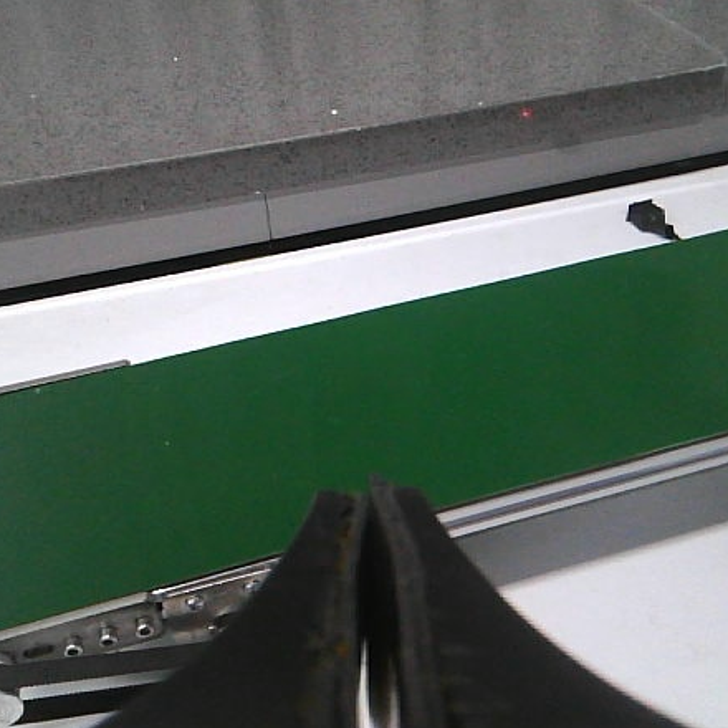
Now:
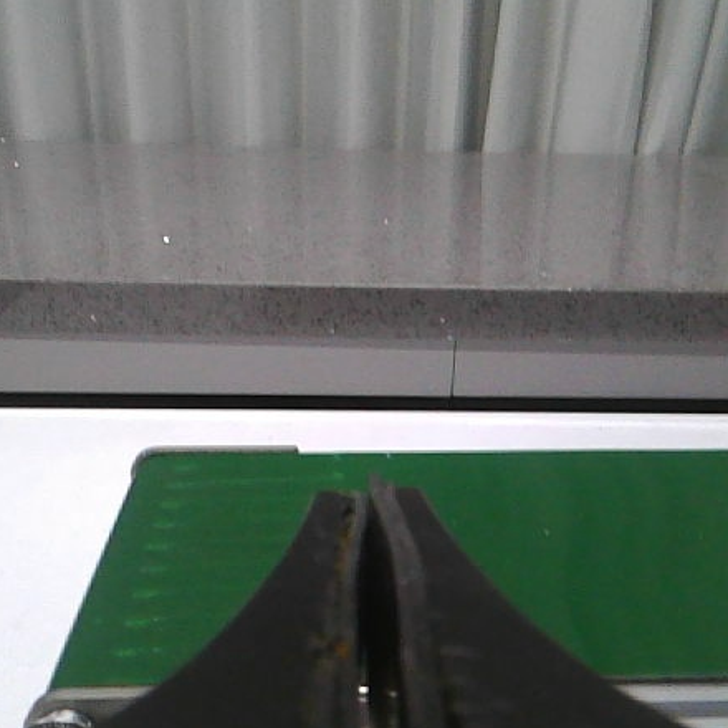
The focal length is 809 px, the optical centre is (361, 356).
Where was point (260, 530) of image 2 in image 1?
[109, 452]
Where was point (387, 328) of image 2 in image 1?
[196, 193]
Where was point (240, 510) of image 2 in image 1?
[88, 436]
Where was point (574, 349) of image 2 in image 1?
[374, 179]
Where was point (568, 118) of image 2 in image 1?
out of view
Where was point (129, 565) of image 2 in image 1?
[2, 513]
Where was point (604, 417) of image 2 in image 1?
[410, 235]
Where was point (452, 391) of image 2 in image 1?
[271, 235]
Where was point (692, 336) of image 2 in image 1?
[475, 148]
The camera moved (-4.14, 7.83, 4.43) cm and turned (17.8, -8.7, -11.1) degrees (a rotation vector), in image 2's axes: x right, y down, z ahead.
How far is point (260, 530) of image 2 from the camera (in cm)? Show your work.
In image 1: (109, 452)
Lens distortion: small
With the camera's turn undone = (109, 452) rotated by (-17.8, 8.7, 11.1) degrees = (185, 672)
Parallax in y = 672 - 530 = 142 px
Pixels from centre = 672 - 356 = 316 px
Depth = (focal length * move down - pixels from centre * move ahead) / parallax = (809 * 7.83 - 316 * 4.43) / 142 = (6334.47 - 1399.88) / 142 = 4934.59 / 142 = 34.8 cm
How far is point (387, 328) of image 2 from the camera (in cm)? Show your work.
In image 1: (196, 193)
Lens distortion: small
With the camera's turn undone = (196, 193) rotated by (-17.8, 8.7, 11.1) degrees = (332, 430)
Parallax in y = 430 - 328 = 102 px
Pixels from centre = 430 - 356 = 74 px
Depth = (focal length * move down - pixels from centre * move ahead) / parallax = (809 * 7.83 - 74 * 4.43) / 102 = (6334.47 - 327.82) / 102 = 6006.65 / 102 = 58.9 cm
